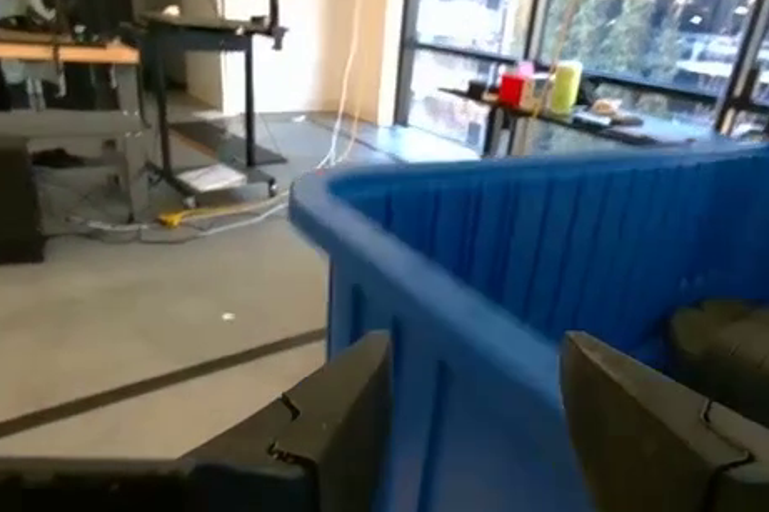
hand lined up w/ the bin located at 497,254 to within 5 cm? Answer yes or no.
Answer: No
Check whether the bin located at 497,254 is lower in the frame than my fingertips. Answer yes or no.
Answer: No.
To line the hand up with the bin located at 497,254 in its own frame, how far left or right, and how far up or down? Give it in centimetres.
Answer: To center the bin located at 497,254 on the tool axis, the gripper moves 3.6 cm to the right and 6.4 cm down.
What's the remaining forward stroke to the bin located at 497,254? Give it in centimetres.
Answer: The forward offset of the bin located at 497,254 from the gripper's fingertips along the gripper's pointing direction is 24.4 cm.
